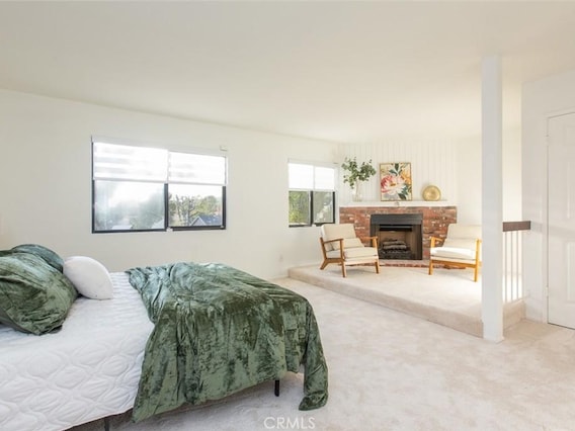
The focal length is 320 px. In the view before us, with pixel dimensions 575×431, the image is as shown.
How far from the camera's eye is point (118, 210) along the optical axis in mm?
4086

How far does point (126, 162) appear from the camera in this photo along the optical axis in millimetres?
4094

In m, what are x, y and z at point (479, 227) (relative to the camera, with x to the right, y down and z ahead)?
(3.04, 0.19, 5.04)

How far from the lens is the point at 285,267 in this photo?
550 centimetres

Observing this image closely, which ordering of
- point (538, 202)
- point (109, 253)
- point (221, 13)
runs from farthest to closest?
point (109, 253)
point (538, 202)
point (221, 13)

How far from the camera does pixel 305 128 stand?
5.07 metres

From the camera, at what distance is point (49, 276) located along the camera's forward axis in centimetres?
189

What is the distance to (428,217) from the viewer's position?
19.2 feet

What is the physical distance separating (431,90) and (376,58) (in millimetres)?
1092

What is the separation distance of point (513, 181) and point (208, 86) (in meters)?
4.75

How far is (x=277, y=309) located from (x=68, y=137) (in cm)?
335

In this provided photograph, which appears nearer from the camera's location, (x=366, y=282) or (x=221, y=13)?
(x=221, y=13)

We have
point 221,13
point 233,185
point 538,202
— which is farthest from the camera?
point 233,185

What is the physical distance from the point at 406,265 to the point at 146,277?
4.31m

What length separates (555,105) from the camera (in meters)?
3.09

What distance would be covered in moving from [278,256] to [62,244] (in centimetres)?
299

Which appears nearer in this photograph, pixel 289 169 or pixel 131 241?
pixel 131 241

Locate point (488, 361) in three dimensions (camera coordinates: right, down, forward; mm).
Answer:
(1508, 1098, 2387)

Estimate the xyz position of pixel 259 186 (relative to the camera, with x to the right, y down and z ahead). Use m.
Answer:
(-0.45, -0.46, 5.19)

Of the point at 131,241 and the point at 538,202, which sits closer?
the point at 538,202

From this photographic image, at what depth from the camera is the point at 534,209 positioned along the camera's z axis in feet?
10.7

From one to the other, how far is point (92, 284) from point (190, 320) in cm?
92

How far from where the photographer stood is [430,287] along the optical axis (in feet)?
13.3
